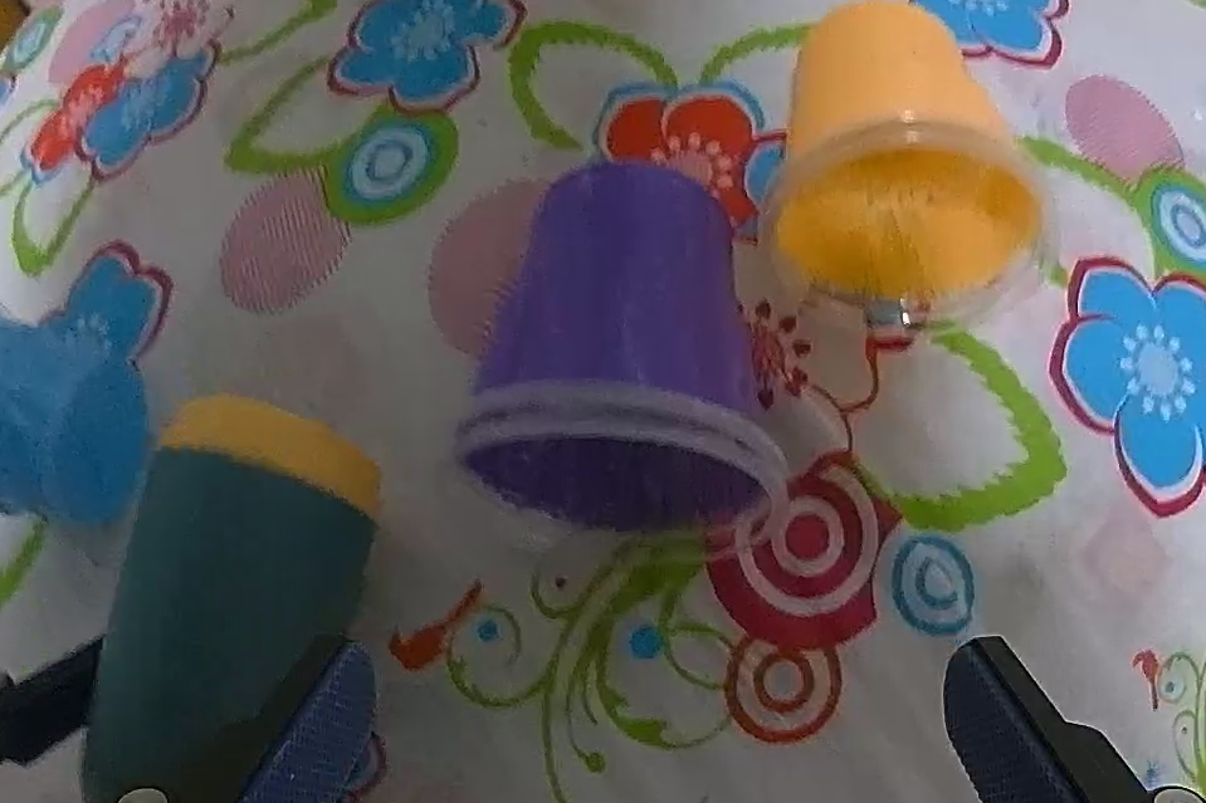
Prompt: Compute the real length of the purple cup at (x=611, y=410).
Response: 89 millimeters

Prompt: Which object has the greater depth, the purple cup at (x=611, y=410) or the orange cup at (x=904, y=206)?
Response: the orange cup

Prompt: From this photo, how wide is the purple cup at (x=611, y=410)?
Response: 58 millimeters

